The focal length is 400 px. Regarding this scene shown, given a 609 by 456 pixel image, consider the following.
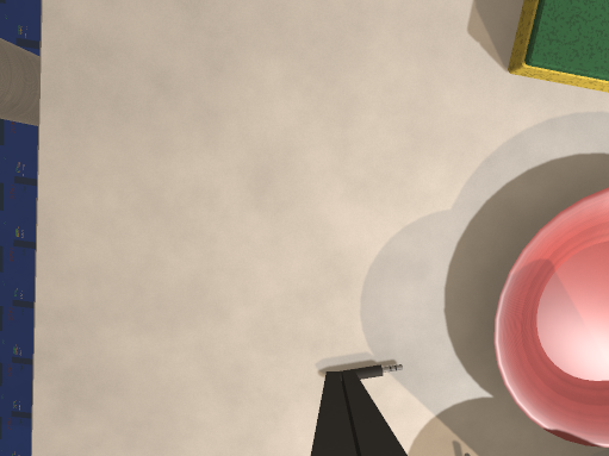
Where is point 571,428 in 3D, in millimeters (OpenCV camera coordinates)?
(174, 131, 248)

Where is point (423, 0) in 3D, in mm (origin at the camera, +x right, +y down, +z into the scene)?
(69, -130, 234)

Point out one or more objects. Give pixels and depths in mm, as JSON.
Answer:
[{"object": "plug", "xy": [373, 370], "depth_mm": 254}, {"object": "plate", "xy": [606, 318], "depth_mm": 255}]

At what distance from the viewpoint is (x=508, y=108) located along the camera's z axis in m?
0.242

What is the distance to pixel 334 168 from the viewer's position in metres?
0.245

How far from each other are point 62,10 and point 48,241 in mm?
133

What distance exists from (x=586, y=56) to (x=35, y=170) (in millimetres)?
1169

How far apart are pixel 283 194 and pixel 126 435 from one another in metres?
0.194

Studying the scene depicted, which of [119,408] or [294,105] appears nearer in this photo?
[294,105]

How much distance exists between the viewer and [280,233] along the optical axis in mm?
249

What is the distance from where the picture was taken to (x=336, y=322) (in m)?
0.257

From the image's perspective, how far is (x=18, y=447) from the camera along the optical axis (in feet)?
3.695

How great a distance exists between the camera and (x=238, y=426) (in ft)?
0.870

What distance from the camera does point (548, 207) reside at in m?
0.250

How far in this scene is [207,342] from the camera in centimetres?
25.8

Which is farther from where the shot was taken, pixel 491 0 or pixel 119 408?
pixel 119 408

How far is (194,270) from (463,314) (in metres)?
0.177
